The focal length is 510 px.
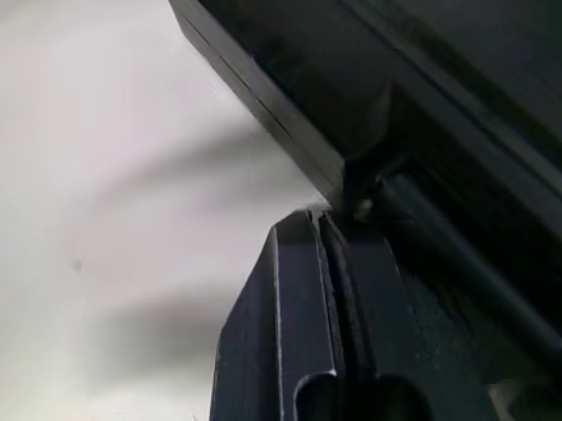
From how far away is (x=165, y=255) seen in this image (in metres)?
0.11

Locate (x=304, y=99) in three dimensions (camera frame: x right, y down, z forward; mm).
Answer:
(4, -17, 80)

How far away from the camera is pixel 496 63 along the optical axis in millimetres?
74

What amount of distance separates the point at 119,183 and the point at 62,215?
0.01m

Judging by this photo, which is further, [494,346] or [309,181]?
[309,181]

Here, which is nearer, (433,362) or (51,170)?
(433,362)

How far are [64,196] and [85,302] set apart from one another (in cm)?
2.6

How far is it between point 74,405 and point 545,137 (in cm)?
9.7

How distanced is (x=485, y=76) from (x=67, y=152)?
0.09 metres

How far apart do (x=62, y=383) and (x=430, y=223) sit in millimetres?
80

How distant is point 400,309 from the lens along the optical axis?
0.07 meters

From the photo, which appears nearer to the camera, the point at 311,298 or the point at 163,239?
the point at 311,298

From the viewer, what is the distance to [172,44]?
126mm

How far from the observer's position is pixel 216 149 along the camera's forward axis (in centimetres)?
11.5

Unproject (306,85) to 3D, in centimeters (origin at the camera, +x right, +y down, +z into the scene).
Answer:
(0.4, -2.0, 8.0)

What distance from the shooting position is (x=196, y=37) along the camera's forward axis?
11.3 cm

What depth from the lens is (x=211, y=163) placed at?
11.4 centimetres

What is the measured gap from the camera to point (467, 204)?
0.07 metres

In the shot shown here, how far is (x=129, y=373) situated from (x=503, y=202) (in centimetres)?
7.6

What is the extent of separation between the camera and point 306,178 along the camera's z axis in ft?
0.35

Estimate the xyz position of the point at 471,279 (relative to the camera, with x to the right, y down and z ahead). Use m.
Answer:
(0.026, 0.010, 0.073)
